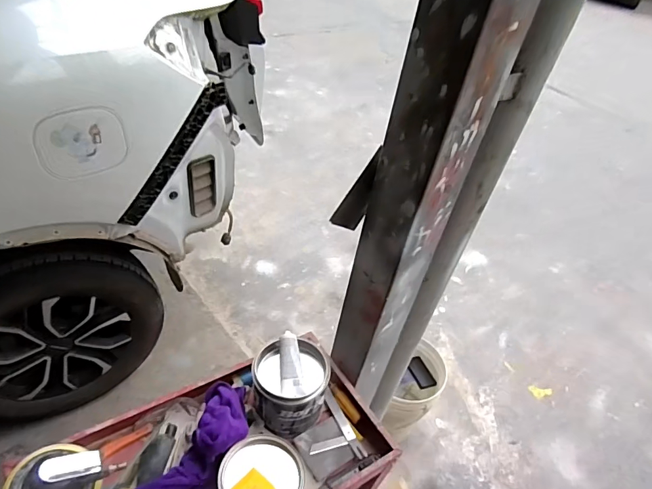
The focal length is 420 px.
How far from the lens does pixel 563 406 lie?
1.77m

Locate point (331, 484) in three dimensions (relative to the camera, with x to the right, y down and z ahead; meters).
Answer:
(0.011, 0.473, 0.780)

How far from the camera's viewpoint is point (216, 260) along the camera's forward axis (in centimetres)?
222.3

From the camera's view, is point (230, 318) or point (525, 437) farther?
point (230, 318)

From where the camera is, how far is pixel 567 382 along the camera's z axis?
1861 millimetres

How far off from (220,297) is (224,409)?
137.2cm

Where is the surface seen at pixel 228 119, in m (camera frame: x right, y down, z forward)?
(-0.340, -0.421, 1.511)

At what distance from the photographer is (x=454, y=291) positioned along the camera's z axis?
7.383 ft

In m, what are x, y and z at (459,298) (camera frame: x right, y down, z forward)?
(0.692, 0.296, 2.200)

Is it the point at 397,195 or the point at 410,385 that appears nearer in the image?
the point at 397,195

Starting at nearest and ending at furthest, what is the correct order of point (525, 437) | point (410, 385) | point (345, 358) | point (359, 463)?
1. point (359, 463)
2. point (345, 358)
3. point (410, 385)
4. point (525, 437)

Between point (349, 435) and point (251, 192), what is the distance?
81.63 inches

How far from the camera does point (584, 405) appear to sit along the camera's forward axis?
1.78 meters

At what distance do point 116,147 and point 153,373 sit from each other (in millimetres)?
1015

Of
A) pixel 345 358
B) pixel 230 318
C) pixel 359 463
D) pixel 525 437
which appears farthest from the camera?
pixel 230 318

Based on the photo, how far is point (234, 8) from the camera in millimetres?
1285

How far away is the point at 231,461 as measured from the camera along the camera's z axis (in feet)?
2.33

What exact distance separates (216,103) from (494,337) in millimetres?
1587

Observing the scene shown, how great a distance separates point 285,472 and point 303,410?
125 mm

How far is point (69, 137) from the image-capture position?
3.193ft

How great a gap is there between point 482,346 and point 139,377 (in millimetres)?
1538

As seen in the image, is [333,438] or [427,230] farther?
[333,438]

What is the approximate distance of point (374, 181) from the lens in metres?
0.70
